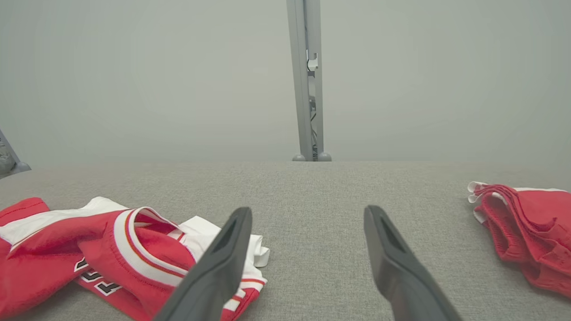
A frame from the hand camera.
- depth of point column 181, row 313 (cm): 6.2
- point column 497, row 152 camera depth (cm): 70.6
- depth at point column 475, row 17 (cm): 59.1
